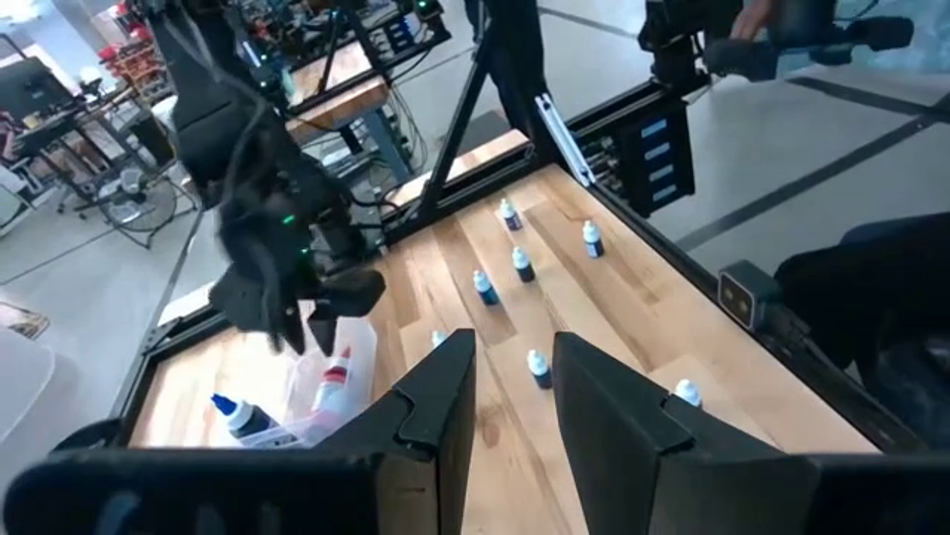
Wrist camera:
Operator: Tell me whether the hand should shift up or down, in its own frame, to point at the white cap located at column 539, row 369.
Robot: down
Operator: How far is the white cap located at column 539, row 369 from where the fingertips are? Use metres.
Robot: 0.363
